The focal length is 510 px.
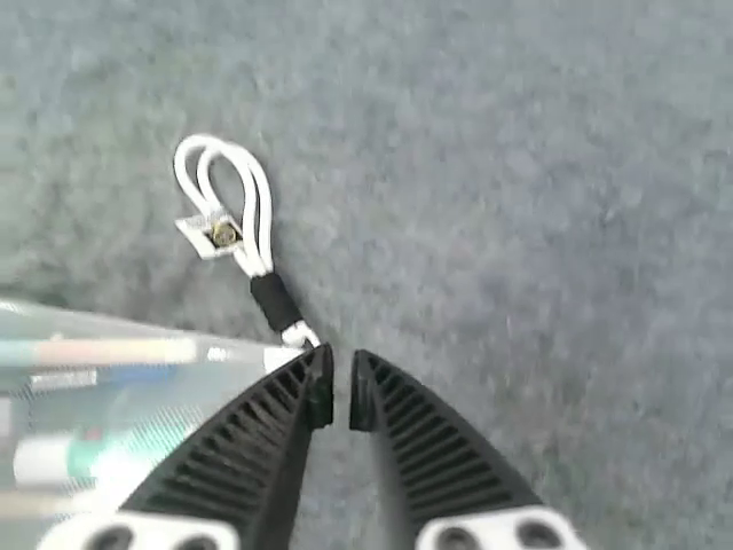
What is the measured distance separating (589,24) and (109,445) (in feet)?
1.236

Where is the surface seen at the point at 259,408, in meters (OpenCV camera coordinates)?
(-0.025, 0.028, 0.109)

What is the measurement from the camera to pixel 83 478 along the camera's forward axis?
23.6 cm

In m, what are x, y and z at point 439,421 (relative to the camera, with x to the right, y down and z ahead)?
(0.013, 0.030, 0.106)

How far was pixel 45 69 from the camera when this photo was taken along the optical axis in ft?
1.048

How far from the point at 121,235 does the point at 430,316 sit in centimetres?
17.0

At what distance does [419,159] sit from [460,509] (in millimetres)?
247

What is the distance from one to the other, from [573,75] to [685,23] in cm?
9.0

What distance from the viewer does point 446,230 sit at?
0.288 meters

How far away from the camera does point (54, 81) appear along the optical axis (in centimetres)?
31.6

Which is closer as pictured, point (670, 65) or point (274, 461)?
point (274, 461)

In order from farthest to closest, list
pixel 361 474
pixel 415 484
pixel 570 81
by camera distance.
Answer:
pixel 570 81 > pixel 361 474 > pixel 415 484

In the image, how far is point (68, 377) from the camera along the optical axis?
25.1cm

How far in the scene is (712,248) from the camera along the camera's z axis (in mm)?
289

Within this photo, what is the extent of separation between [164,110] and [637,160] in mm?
283

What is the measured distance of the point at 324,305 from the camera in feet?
0.886

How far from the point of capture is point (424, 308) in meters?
0.272

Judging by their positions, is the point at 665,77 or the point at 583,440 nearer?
the point at 583,440

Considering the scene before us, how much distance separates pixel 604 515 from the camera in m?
0.242

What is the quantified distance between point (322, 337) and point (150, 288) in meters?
0.093

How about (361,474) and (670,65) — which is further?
(670,65)

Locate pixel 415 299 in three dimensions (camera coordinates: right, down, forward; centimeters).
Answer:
(2.0, 1.3, 27.4)

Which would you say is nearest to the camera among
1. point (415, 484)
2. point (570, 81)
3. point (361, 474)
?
point (415, 484)
